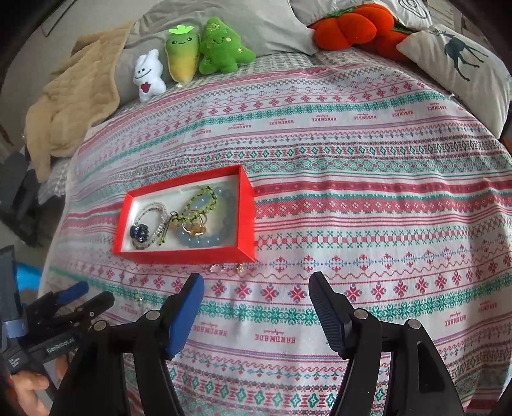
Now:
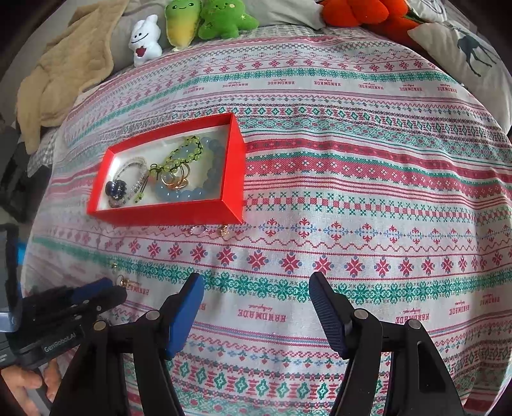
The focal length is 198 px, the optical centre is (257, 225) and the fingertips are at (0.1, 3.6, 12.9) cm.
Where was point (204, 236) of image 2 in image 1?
[222, 273]
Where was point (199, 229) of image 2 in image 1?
[217, 267]
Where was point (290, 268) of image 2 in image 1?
[298, 298]
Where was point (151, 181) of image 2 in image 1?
[172, 227]
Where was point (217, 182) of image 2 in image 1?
[232, 229]
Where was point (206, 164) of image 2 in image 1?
[221, 213]
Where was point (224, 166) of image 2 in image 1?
[238, 216]
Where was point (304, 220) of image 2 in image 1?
[308, 257]
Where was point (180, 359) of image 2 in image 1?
[205, 379]
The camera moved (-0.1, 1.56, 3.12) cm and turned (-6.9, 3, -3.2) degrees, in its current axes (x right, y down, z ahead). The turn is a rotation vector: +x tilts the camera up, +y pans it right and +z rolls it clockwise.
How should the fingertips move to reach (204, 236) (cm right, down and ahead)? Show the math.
Match in image 1: (222, 273)
Lens distortion: too large to triangulate
Depth ≈ 19.0 cm
Right of the camera = (x - centre x) · depth / focal length = (204 - 257) · 19.0 / 198 = -5.1 cm
Down from the camera = (y - centre y) · depth / focal length = (236 - 225) · 19.0 / 198 = 1.1 cm
Offset = (right, down, depth) - fingertips = (-5.1, 1.1, 19.0) - (0.1, 3.6, 12.9) = (-5.2, -2.5, 6.1) cm
Between the fingers? no
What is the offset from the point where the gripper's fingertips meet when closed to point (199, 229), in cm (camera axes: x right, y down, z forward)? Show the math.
Match in image 1: (217, 267)
Lens distortion: too large to triangulate
Depth ≈ 19.5 cm
Right of the camera ≈ -5.9 cm
Down from the camera ≈ 0.4 cm
Offset = (right, down, depth) - fingertips = (-5.9, 0.4, 19.5) - (0.1, 3.6, 12.9) = (-6.0, -3.2, 6.6) cm
Between the fingers? no
